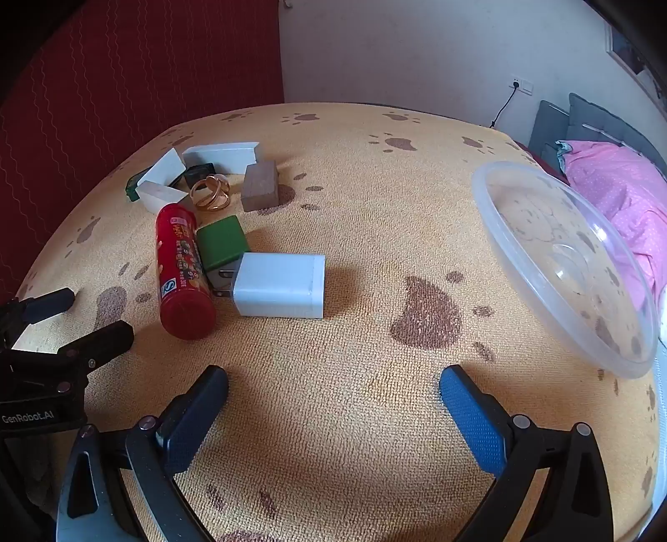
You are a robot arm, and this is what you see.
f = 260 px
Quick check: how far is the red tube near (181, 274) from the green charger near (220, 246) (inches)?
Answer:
About 1.4 inches
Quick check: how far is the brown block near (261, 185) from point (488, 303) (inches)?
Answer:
About 7.0 inches
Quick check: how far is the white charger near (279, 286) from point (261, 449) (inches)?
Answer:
About 2.9 inches
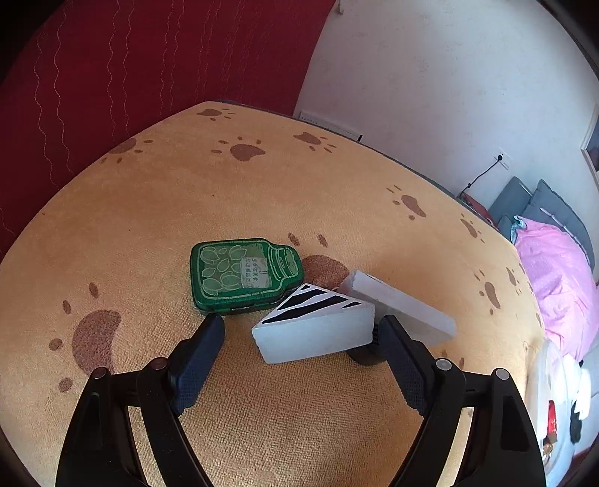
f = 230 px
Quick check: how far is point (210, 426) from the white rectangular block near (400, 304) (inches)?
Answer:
About 4.9 inches
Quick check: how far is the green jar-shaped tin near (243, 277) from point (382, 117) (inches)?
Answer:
About 56.0 inches
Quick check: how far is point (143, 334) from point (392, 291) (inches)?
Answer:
About 5.8 inches
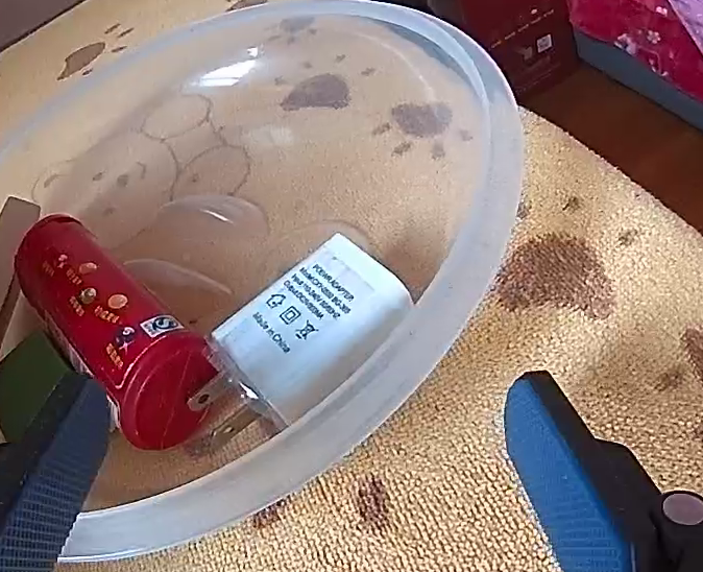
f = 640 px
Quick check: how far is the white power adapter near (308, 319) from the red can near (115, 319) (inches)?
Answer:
About 2.0 inches
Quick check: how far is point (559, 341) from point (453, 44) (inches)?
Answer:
About 3.7 inches
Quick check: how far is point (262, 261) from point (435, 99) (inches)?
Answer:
About 3.5 inches
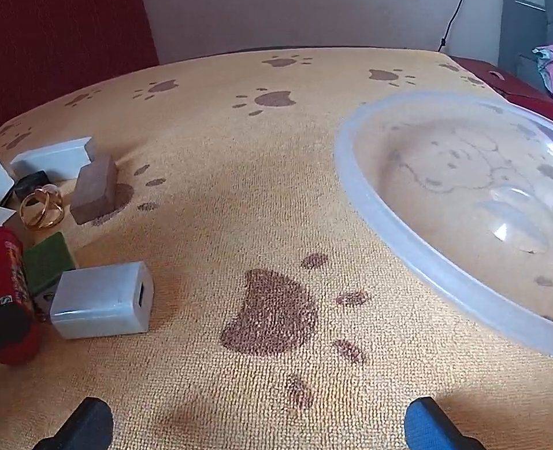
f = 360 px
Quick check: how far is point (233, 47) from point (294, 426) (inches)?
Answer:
About 63.4 inches
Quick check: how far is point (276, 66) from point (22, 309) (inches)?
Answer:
About 15.2 inches
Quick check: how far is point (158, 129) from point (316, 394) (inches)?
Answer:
About 10.4 inches
